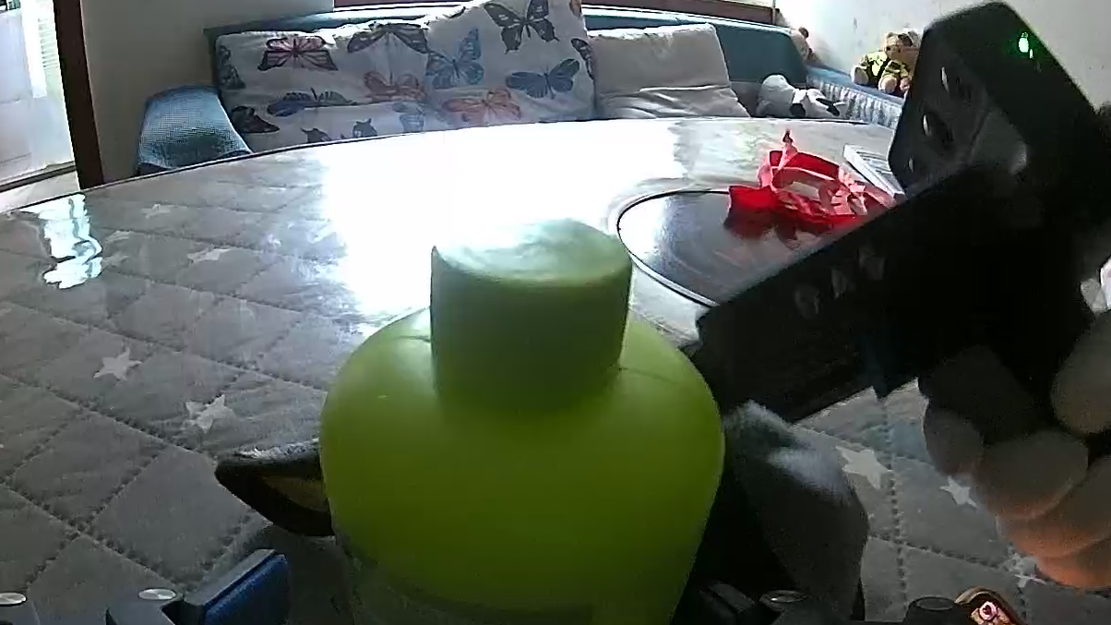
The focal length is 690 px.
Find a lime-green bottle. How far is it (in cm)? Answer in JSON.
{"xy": [522, 454], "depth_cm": 9.1}
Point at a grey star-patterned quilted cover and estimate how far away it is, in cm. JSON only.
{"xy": [30, 429], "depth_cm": 24.3}
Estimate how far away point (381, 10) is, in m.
1.782
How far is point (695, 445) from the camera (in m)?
0.097
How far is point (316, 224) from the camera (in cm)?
41.3
